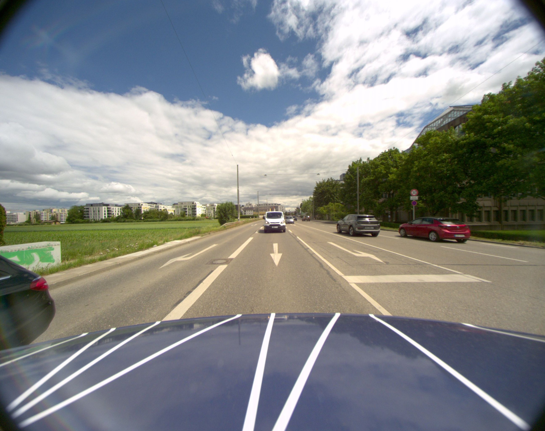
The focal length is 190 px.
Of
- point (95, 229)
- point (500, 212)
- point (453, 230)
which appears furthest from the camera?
point (95, 229)

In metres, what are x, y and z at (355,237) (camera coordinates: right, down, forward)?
(6.06, 1.43, 14.13)

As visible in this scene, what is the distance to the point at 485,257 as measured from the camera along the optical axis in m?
7.20

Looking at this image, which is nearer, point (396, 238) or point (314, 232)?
point (396, 238)

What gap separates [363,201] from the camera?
1179 inches

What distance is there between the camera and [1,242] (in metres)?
16.1

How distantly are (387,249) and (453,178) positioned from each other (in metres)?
17.0

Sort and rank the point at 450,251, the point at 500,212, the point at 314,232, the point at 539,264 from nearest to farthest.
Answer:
the point at 539,264 < the point at 450,251 < the point at 314,232 < the point at 500,212

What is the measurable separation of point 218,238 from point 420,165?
75.3 feet

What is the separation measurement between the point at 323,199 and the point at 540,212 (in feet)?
143

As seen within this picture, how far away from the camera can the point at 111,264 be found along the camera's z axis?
6423 mm

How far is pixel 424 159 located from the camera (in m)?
24.0

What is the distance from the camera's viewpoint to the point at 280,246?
10.1m

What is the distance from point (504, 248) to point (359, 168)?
2960 centimetres

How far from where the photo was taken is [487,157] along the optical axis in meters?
17.5

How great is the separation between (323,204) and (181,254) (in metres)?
62.6

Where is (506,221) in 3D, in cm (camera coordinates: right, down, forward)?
(3460, 55, 2848)

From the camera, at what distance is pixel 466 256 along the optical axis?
748 cm

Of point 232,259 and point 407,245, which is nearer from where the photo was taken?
point 232,259

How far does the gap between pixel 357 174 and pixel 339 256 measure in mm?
32371

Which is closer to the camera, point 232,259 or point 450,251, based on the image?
point 232,259

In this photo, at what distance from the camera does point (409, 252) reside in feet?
27.2

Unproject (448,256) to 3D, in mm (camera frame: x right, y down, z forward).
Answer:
(6969, 1522, 7612)
